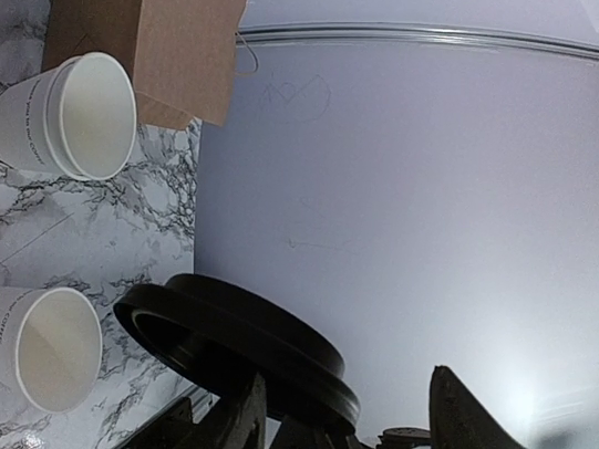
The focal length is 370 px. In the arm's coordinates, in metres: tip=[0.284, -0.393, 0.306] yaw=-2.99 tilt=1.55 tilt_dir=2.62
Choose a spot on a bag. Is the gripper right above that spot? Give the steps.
Bag: pixel (187, 18)
Spot straight below the gripper: (338, 385)
Offset right in the image ≈ 0.344 m, ignoring height (the point only appears left of the landing spot because of the viewpoint)
Offset up in the image ≈ -0.130 m, ignoring height (the point only appears above the landing spot because of the viewpoint)
Image right, in the arm's axes = (cos(yaw), sin(yaw)) = (cos(-2.99), sin(-2.99)) = (-0.989, -0.151)
Image up, in the arm's axes = (-sin(yaw), cos(yaw)) = (0.151, -0.989)
Move = offset right × image right + offset up × image up = 0.344 × (-0.989, -0.151) + (-0.130) × (0.151, -0.989) = (-0.360, 0.077) m
Goal = tip + move = (0.284, -0.393) + (-0.360, 0.077) = (-0.076, -0.316) m
Distance to move = √((-0.360)² + 0.077²) = 0.368 m
Lined up (within 0.02 m)? 0.368 ≥ 0.02, so no
